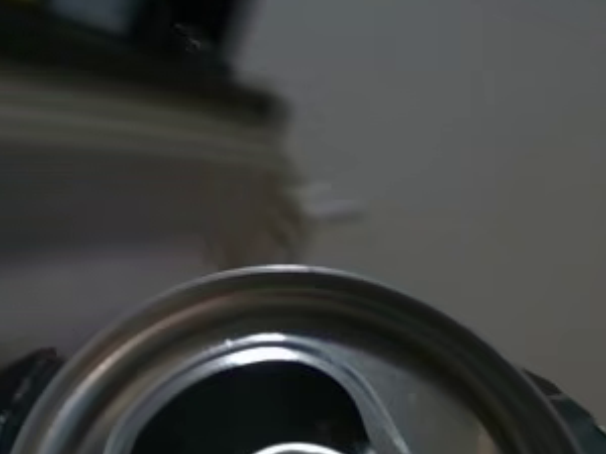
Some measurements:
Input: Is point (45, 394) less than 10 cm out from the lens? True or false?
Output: true
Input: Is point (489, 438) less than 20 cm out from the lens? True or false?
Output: true
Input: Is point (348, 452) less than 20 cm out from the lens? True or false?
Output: true
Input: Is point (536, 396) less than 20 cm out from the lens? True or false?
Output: true
